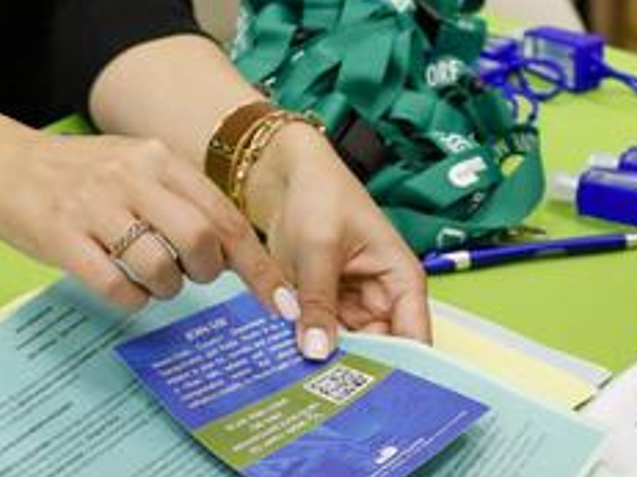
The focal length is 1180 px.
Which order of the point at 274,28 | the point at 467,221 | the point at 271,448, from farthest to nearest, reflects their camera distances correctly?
the point at 274,28, the point at 467,221, the point at 271,448

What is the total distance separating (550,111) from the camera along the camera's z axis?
1.10 m

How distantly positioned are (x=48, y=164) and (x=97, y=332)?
11 cm

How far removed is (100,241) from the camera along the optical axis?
718 mm

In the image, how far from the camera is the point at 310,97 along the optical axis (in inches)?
38.4

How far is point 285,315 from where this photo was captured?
0.74 metres

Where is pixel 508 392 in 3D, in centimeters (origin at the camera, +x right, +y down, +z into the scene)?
(11, 9, 69)

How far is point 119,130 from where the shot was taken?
3.24 ft

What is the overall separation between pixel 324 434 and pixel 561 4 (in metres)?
1.25

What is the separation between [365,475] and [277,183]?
0.29m

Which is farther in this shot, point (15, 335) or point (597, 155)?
point (597, 155)

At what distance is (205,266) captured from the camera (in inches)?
28.4

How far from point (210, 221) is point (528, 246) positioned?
0.88 ft

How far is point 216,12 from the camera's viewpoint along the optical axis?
178cm

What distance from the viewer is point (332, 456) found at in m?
0.63

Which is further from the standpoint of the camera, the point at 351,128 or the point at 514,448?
the point at 351,128

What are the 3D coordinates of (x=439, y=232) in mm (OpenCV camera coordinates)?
(90, -4, 871)

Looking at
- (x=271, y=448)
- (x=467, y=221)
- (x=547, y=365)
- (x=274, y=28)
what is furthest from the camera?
(x=274, y=28)

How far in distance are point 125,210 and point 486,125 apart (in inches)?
15.4

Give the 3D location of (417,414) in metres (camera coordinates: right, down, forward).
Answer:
(0.06, 0.10, 0.65)

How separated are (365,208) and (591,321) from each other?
0.18 m

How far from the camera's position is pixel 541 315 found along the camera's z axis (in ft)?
2.67

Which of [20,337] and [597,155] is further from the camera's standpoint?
[597,155]
